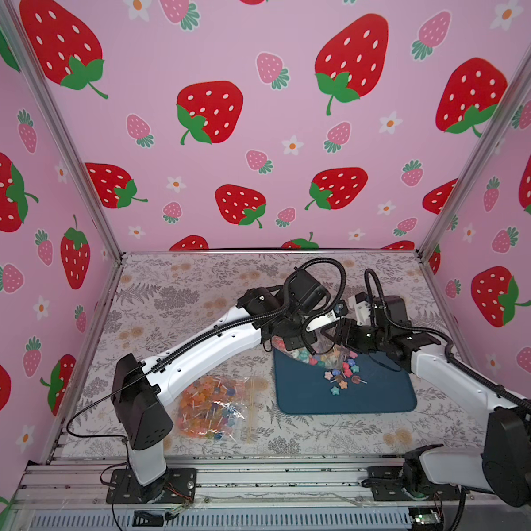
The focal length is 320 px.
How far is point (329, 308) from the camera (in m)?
0.646
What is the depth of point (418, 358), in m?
0.597
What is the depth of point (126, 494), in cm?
73.9
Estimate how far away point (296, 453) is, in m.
0.809
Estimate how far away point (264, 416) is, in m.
0.863
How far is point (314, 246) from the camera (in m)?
1.286
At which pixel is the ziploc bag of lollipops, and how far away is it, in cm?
(213, 407), 86.0 cm
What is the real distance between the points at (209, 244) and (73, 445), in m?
0.785
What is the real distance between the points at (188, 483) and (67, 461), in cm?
32.2
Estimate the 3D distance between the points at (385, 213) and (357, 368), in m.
0.572
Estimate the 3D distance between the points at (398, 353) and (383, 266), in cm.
63.8
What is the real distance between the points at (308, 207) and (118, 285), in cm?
72.8
